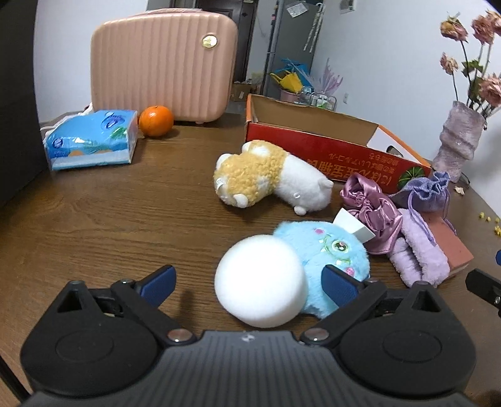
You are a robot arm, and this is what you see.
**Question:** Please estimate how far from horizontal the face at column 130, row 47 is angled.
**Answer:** 90°

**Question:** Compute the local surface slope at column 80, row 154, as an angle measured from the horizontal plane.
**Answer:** 83°

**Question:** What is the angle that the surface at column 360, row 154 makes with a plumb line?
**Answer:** 5°

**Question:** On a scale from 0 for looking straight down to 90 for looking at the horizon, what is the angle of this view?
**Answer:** 54°

